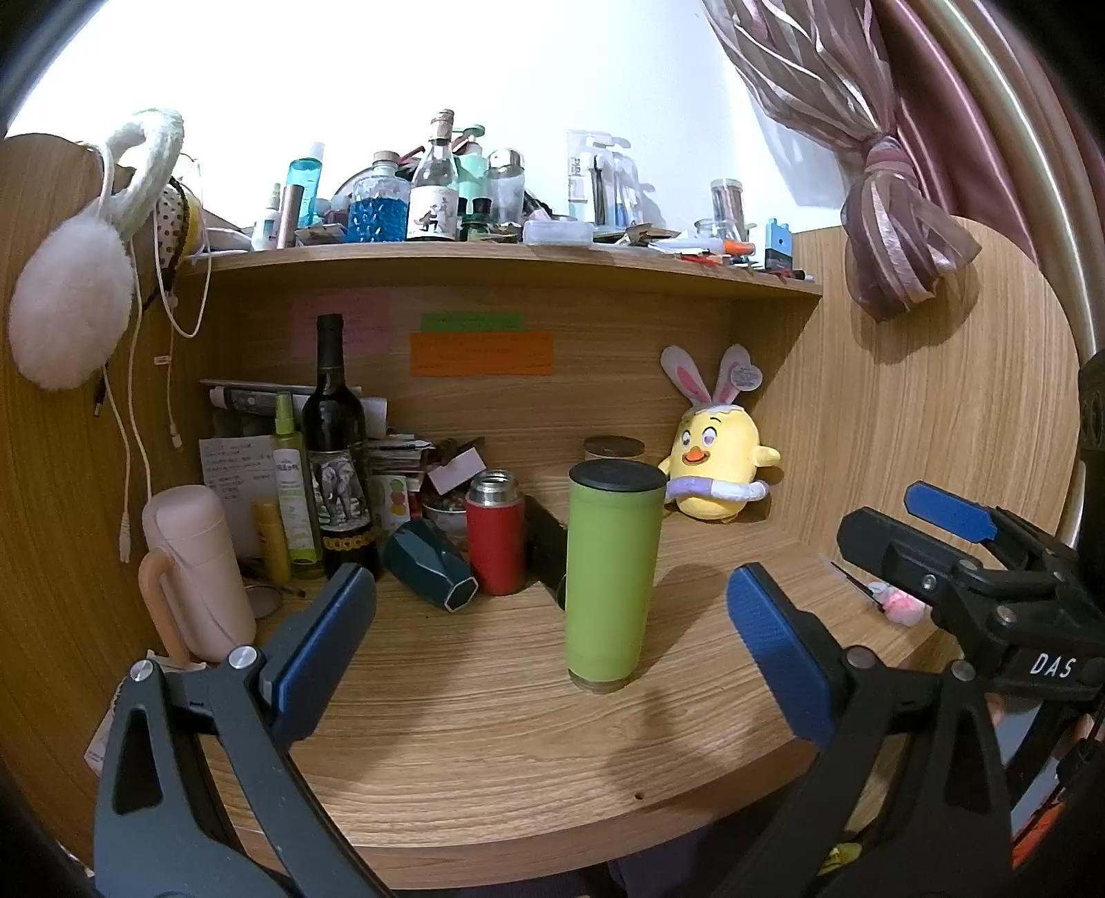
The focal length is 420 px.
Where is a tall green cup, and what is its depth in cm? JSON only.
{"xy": [608, 573], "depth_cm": 26.8}
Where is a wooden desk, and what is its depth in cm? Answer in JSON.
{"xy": [483, 724], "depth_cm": 26.2}
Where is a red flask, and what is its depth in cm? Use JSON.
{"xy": [494, 532], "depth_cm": 41.2}
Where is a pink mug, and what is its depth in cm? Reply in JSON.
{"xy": [201, 580], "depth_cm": 24.1}
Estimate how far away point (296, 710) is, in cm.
6.1
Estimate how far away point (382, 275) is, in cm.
42.7
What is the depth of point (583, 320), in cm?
61.8
